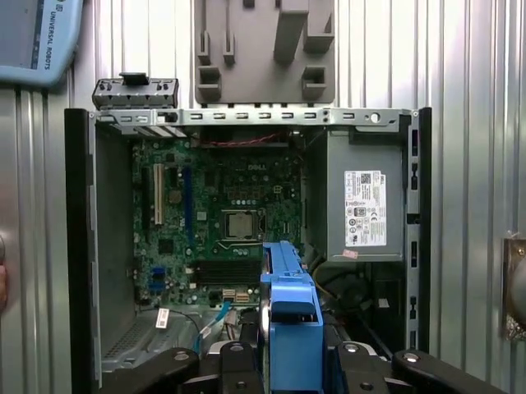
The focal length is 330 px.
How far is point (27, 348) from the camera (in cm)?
49.1
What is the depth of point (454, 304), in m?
0.50
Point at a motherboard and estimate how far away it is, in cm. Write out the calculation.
Location: (209, 204)
Edge pixels: (134, 222), (301, 222)
Span in the image = 301 − 134 = 167 px
Real span ≈ 24.3 cm
Distance = focal length × real span ÷ span in the image = 330 × 24.3 ÷ 167 = 48.0 cm
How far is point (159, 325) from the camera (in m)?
0.42
